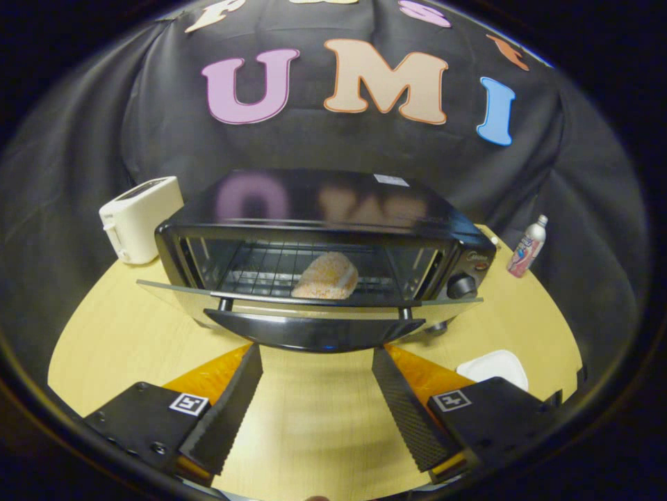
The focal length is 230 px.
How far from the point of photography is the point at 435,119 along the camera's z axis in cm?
50.4

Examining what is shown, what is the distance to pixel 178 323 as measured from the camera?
274 millimetres

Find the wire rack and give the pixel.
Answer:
(260,267)

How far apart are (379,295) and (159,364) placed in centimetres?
35.4

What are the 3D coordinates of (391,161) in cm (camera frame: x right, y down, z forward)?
(17.0, -29.8, 60.2)

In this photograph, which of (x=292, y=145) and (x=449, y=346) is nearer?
(x=449, y=346)

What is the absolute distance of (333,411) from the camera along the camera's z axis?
20.0 cm

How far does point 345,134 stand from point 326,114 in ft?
0.28

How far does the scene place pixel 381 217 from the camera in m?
0.20

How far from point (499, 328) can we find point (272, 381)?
0.40 m

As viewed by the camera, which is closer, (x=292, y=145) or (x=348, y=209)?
(x=348, y=209)

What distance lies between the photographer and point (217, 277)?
25.5 cm

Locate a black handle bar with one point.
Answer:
(310, 332)

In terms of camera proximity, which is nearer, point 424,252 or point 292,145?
point 424,252

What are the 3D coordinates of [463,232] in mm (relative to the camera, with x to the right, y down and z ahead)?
(130, -22, 200)

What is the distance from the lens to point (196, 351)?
0.24 m

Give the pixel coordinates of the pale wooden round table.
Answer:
(101, 342)

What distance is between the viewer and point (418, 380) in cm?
8.7

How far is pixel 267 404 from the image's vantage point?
19.8 centimetres

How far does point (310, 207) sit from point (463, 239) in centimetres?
14.7
